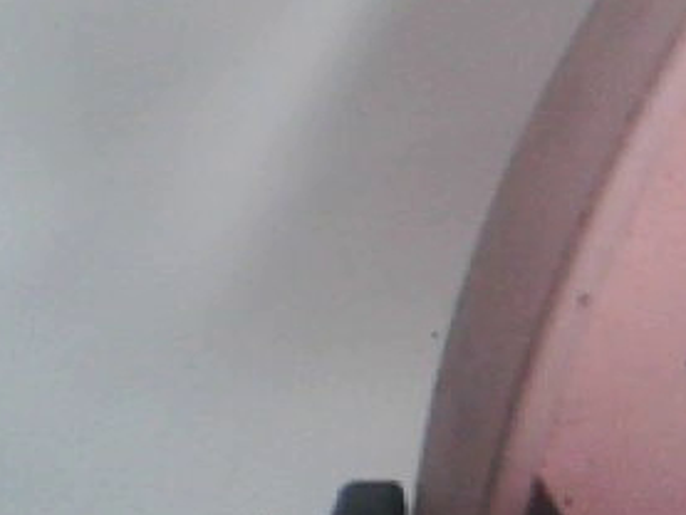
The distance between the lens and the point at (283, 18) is 7 inches.
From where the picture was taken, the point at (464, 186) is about 8 inches away.
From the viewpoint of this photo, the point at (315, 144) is 8 inches away.
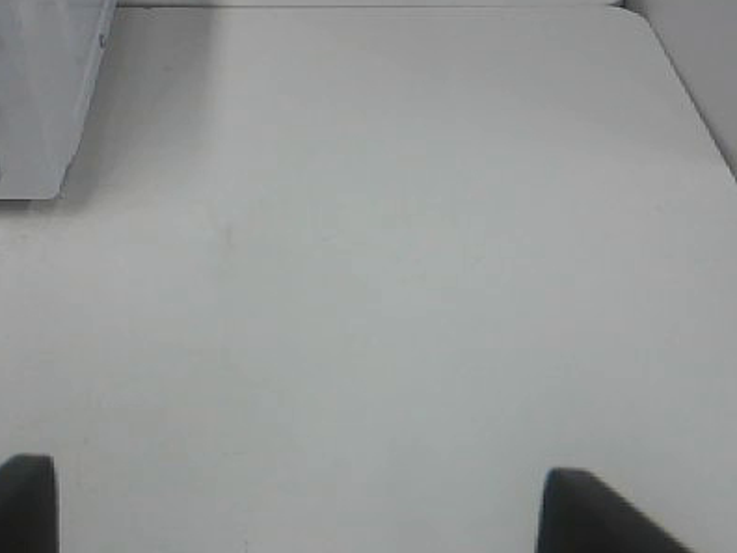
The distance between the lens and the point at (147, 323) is 19 inches.
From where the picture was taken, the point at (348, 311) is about 19 inches away.
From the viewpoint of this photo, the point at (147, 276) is 20 inches away.
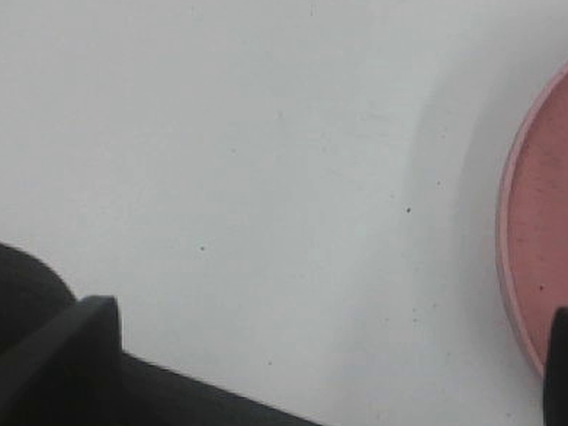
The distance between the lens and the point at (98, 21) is 13 inches.
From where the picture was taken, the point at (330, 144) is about 13 inches away.
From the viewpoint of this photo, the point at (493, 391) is 12 inches away.
